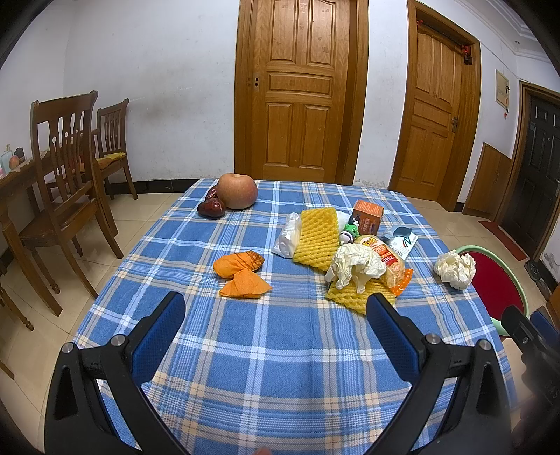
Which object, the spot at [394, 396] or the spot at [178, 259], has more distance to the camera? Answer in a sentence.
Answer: In terms of distance to the camera, between the spot at [394, 396] and the spot at [178, 259] the larger belongs to the spot at [178, 259].
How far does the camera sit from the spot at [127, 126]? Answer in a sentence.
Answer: The image puts the spot at [127, 126] at a depth of 1.38m.
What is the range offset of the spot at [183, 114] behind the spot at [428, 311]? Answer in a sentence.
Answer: The extra depth of the spot at [183, 114] over the spot at [428, 311] is 1.18m.
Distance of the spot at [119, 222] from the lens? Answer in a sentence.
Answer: Looking through the camera, the spot at [119, 222] is about 1.35m away.
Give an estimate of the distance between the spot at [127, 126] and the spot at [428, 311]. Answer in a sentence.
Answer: The spot at [127, 126] and the spot at [428, 311] are 2.16m apart.
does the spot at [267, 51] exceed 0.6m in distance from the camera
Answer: yes
